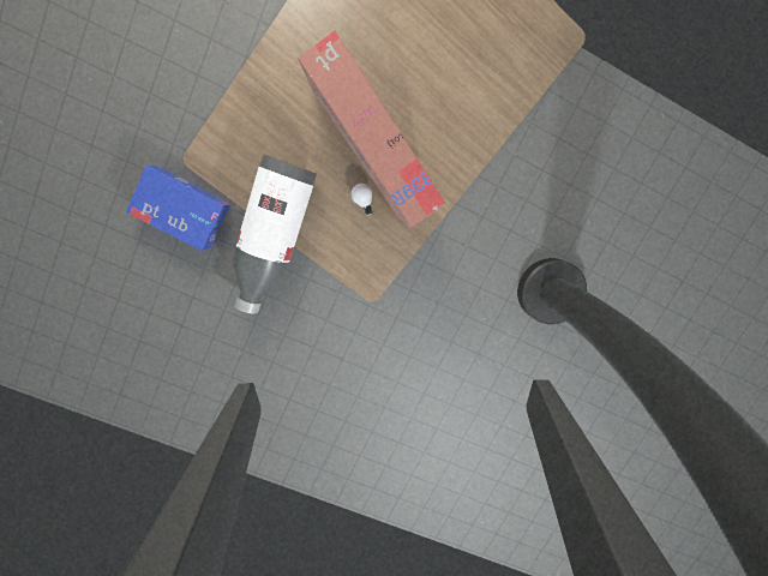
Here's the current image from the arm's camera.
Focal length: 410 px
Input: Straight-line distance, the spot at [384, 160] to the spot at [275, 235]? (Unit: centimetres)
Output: 16
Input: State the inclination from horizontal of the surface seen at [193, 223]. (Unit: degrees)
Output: 0
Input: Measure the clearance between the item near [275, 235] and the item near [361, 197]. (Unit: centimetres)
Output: 5
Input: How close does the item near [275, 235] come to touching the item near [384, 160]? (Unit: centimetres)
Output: 5
